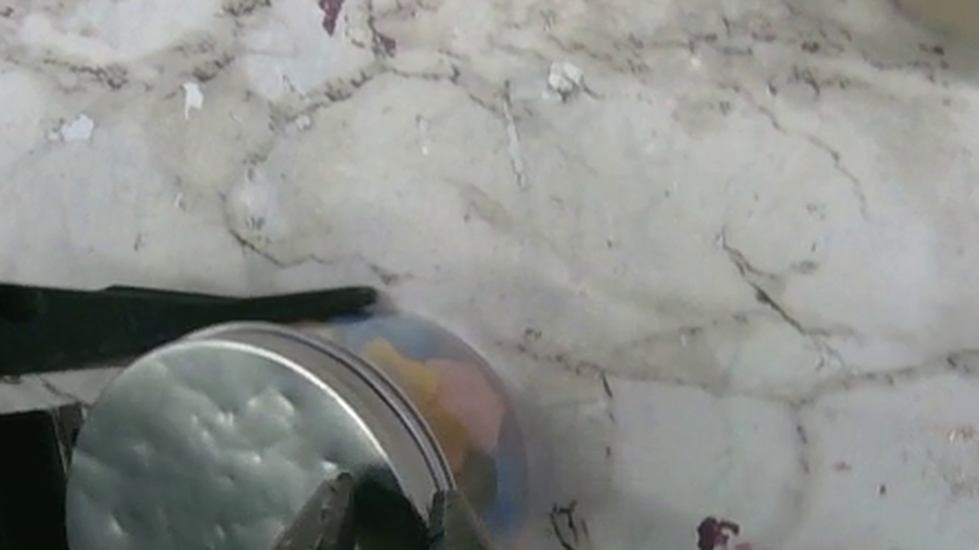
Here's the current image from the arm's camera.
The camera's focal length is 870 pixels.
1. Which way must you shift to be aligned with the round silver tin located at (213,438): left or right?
Left, as far as I can tell.
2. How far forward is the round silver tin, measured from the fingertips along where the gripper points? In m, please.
Around 0.017 m to go.
